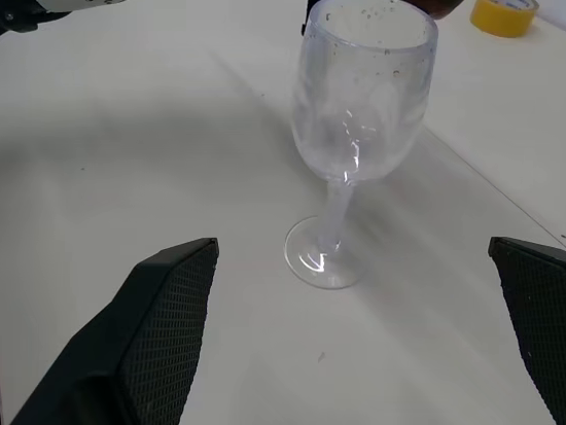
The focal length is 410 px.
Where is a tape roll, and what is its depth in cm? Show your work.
Location: (504, 11)
Edge pixels: (475, 2), (530, 22)
Span in the image = √((530 − 475)² + (22 − 2)²) = 59 px
Physical span ≈ 9.0 cm
Depth = focal length × physical span ÷ span in the image = 410 × 9.0 ÷ 59 = 62.5 cm
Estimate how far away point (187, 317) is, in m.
0.081
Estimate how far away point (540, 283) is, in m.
0.082
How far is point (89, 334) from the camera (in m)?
0.062
